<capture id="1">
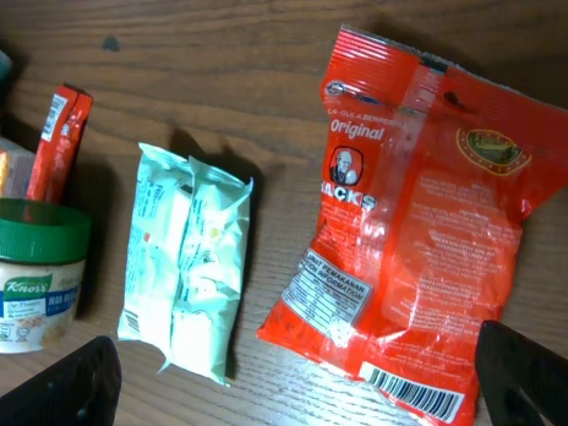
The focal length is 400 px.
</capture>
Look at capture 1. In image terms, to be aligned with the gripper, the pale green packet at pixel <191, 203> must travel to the right.
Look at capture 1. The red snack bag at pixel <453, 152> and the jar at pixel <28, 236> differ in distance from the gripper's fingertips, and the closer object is the red snack bag.
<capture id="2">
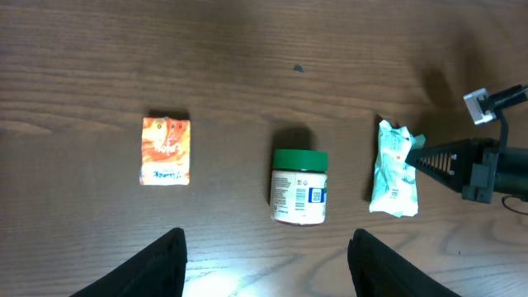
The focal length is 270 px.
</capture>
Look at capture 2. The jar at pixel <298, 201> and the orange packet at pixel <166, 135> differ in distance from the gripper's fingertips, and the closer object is the jar.
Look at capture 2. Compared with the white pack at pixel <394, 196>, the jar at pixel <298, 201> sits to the left in the photo.
